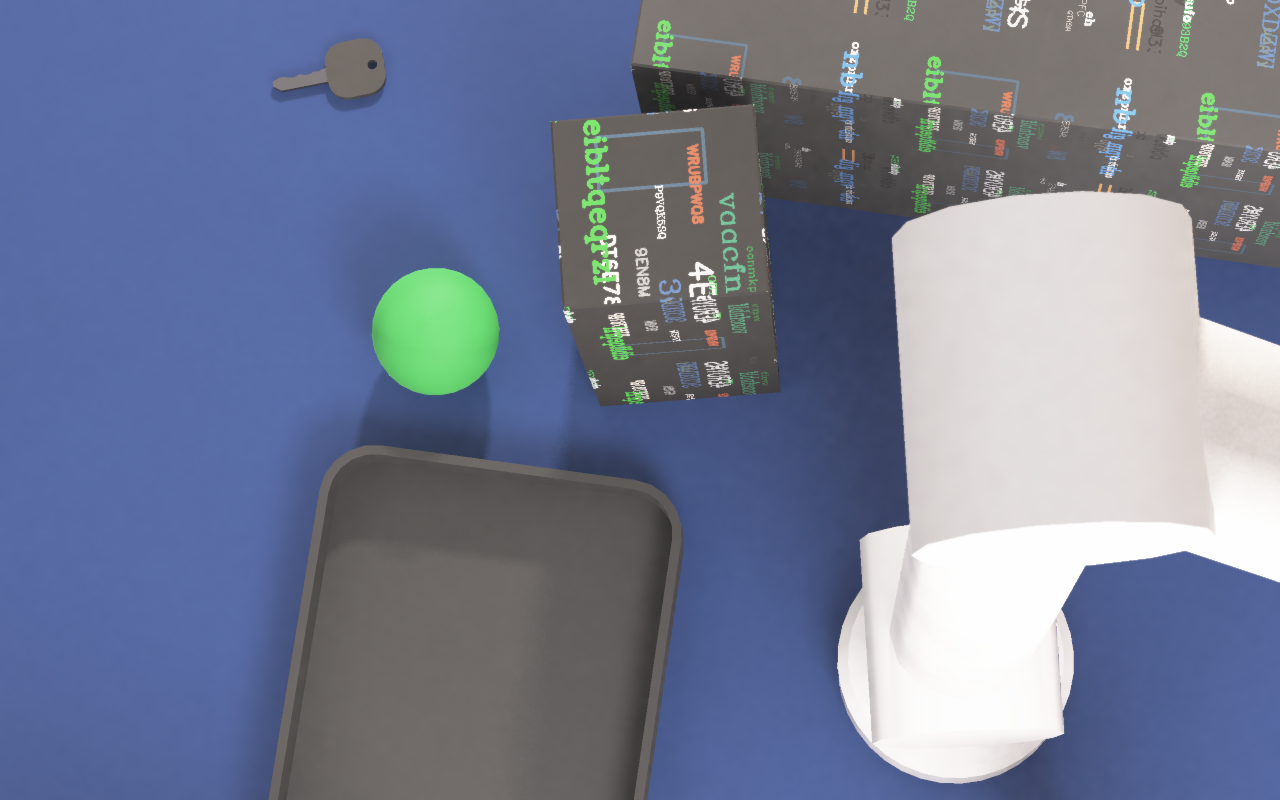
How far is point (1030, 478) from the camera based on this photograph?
2.540 ft

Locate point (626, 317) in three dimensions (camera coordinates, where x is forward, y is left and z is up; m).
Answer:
(1.252, 0.005, 0.029)

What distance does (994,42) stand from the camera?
1254mm

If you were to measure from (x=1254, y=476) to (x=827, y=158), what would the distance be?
0.563 metres

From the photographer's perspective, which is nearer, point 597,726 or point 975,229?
point 975,229

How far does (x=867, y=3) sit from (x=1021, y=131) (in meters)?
0.072

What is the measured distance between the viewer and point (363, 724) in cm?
139.3

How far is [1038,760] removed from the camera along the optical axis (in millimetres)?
1378

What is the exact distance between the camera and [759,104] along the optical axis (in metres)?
1.287

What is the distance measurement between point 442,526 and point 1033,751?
0.812 ft

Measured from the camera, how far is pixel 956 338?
788 millimetres

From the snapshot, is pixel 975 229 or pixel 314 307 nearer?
pixel 975 229

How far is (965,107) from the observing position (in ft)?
4.103

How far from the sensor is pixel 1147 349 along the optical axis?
2.570 ft

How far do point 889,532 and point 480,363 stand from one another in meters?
0.203

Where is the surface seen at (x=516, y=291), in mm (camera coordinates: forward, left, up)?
(1425, 49, 43)

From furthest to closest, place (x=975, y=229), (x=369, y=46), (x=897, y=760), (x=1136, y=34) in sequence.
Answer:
(x=369, y=46), (x=897, y=760), (x=1136, y=34), (x=975, y=229)
